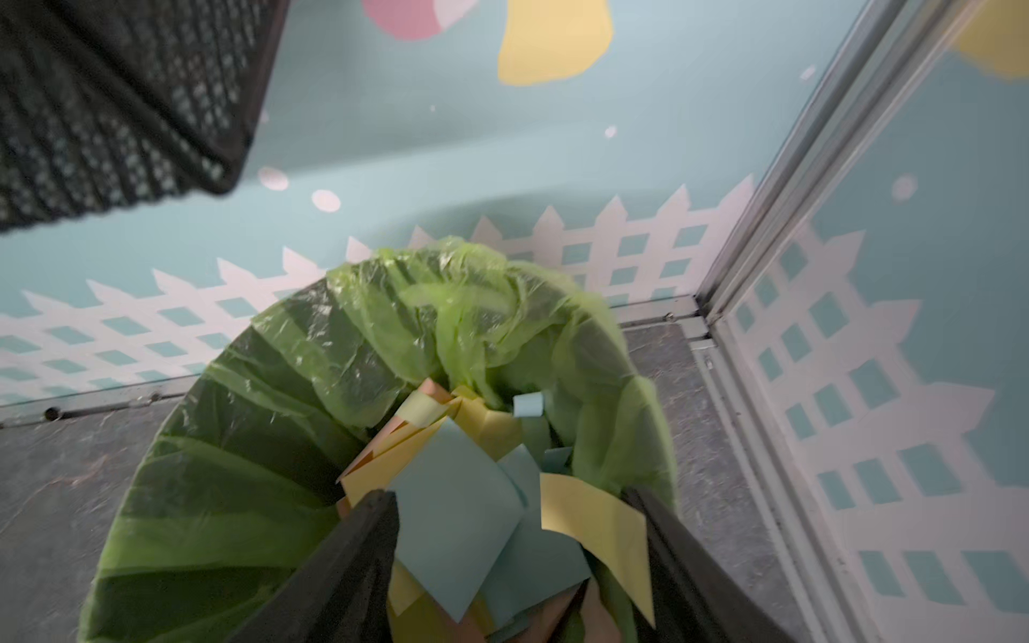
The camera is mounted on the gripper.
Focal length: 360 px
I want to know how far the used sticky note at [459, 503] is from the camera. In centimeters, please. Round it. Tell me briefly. 22 cm, roughly.
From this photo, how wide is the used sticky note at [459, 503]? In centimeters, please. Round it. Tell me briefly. About 7 cm, judging by the image.
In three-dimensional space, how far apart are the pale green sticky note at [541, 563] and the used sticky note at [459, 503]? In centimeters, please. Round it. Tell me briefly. Roughly 6 cm in a straight line.
